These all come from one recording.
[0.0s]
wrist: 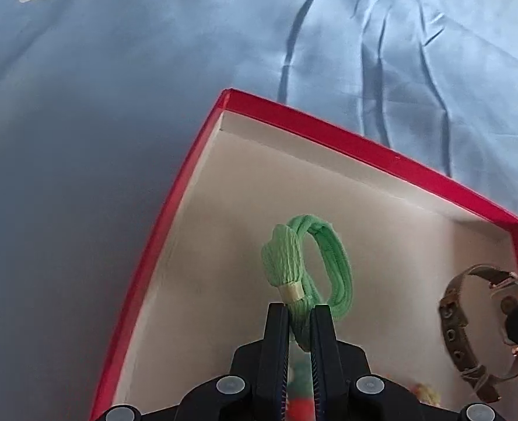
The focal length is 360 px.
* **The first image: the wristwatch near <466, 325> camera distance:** 13.4 centimeters
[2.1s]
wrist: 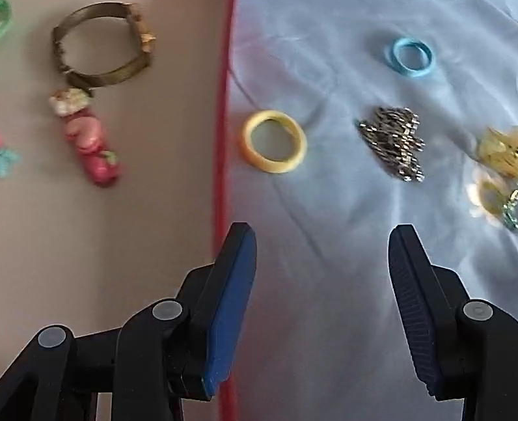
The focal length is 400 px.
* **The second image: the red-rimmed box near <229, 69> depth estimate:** 19.4 centimeters
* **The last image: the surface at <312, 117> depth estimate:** 23.0 centimeters
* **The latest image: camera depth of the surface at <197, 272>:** 10.1 centimeters
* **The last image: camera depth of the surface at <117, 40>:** 21.2 centimeters
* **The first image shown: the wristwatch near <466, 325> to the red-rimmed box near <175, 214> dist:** 13.3 centimeters
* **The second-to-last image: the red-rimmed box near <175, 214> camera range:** 13.7 centimeters
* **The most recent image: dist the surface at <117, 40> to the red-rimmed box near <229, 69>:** 7.7 centimeters
